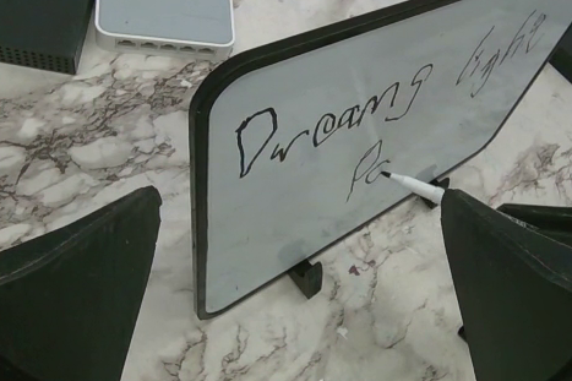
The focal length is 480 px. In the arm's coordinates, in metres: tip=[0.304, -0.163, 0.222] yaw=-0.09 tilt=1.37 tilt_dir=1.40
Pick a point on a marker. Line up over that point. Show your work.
Marker: at (421, 189)
Going straight down, the gripper lands at: (218, 278)
Gap right in the image ≈ 0.117 m
Gap up in the image ≈ 0.059 m
Image right, in the arm's axes = (cos(yaw), sin(yaw)) = (cos(-0.09), sin(-0.09)) = (0.996, -0.090)
Image up, in the arm's axes = (-sin(yaw), cos(yaw)) = (0.090, 0.996)
Move = gap right × image right + gap up × image up = 0.117 × (0.996, -0.090) + 0.059 × (0.090, 0.996) = (0.122, 0.048) m
Goal = tip + move = (0.304, -0.163) + (0.122, 0.048) = (0.426, -0.115) m
Distance to move = √(0.122² + 0.048²) = 0.131 m
Lined up to begin with (within 0.02 m)? 0.131 ≥ 0.02, so no
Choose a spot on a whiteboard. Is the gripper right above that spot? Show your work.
Whiteboard: at (406, 87)
Going straight down, the gripper lands at: (218, 278)
Gap right in the image ≈ 0.066 m
Gap up in the image ≈ 0.080 m
Image right, in the arm's axes = (cos(yaw), sin(yaw)) = (cos(-0.09), sin(-0.09)) = (0.996, -0.090)
Image up, in the arm's axes = (-sin(yaw), cos(yaw)) = (0.090, 0.996)
Move = gap right × image right + gap up × image up = 0.066 × (0.996, -0.090) + 0.080 × (0.090, 0.996) = (0.073, 0.074) m
Goal = tip + move = (0.304, -0.163) + (0.073, 0.074) = (0.377, -0.089) m
Distance to move = √(0.073² + 0.074²) = 0.104 m
Lined up (within 0.02 m)? 0.104 ≥ 0.02, so no
